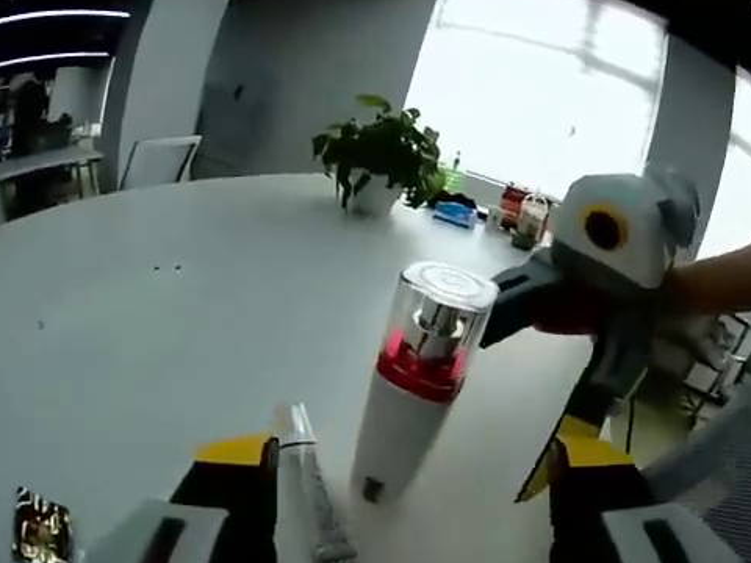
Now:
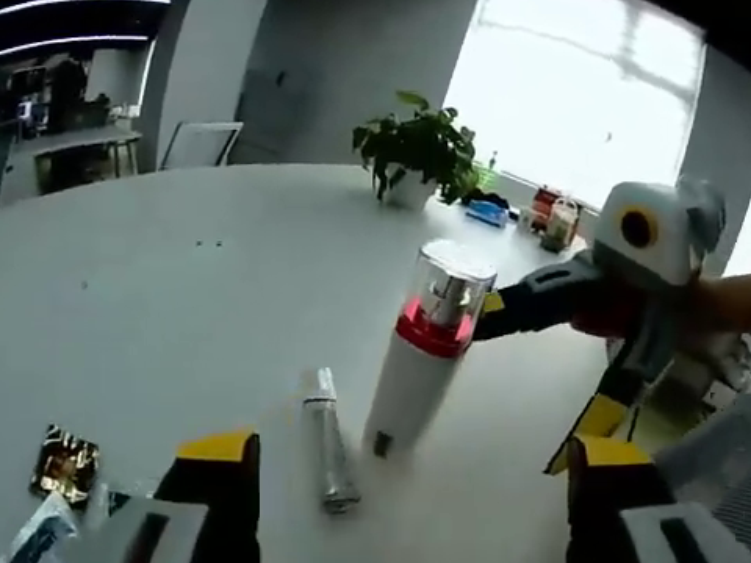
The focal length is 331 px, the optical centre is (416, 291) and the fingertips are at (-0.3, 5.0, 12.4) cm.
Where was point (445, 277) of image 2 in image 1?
[432, 305]
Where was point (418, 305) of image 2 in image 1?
[402, 339]
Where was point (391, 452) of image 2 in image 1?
[383, 499]
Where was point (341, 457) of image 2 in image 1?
[328, 508]
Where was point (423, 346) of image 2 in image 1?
[411, 388]
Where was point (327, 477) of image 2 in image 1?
[317, 535]
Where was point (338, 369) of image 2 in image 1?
[314, 403]
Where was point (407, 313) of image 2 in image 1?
[389, 349]
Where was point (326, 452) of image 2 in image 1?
[309, 504]
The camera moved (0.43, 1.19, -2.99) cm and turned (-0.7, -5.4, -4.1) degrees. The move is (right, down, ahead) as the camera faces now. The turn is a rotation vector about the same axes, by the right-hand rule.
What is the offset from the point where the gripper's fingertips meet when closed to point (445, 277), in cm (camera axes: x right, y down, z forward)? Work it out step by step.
Match in image 1: (432, 305)
Lens distortion: small
Without the rotation = (432, 305) rotated by (0.7, 5.4, 4.1) degrees = (463, 303)
Disparity in y = 303 − 277 = 26 px
Pixels from centre = 303 − 291 = 12 px
Depth = (focal length × move down − pixels from centre × move ahead) / disparity = (331 × 1.19 − 12 × (-2.99)) / 26 = (393.89 − (-35.88)) / 26 = 429.77 / 26 = 16.5 cm
Right of the camera = (x − centre x) × depth / focal length = (445 − 416) × 16.5 / 331 = 1.4 cm
Down from the camera = (y − centre y) × depth / focal length = (277 − 291) × 16.5 / 331 = -0.7 cm
Offset = (right, down, depth) − fingertips = (1.4, -0.7, 16.5) − (-0.3, 5.0, 12.4) = (1.7, -5.7, 4.1) cm
If I closed now, would that point be between the fingertips? no
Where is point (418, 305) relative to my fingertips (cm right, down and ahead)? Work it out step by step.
Match in image 1: (402, 339)
Lens distortion: small
Without the rotation = (402, 339) rotated by (0.7, 5.4, 4.1) degrees = (430, 335)
Disparity in y = 335 − 305 = 30 px
Pixels from centre = 335 − 291 = 44 px
Depth = (focal length × move down − pixels from centre × move ahead) / disparity = (331 × 1.19 − 44 × (-2.99)) / 30 = (393.89 − (-131.56)) / 30 = 525.45 / 30 = 17.5 cm
Right of the camera = (x − centre x) × depth / focal length = (418 − 416) × 17.5 / 331 = 0.1 cm
Down from the camera = (y − centre y) × depth / focal length = (305 − 291) × 17.5 / 331 = 0.7 cm
Offset = (right, down, depth) − fingertips = (0.1, 0.7, 17.5) − (-0.3, 5.0, 12.4) = (0.4, -4.3, 5.1) cm
If I closed now, would that point be between the fingertips? no
